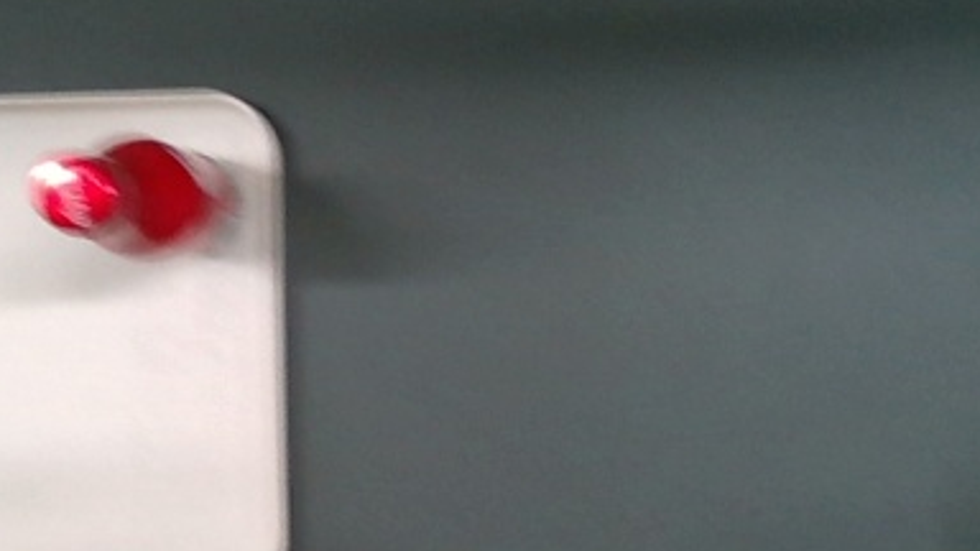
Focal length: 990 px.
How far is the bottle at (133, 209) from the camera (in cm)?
40.7
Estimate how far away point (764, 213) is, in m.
0.510
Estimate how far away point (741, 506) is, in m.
0.523
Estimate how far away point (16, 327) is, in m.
0.521
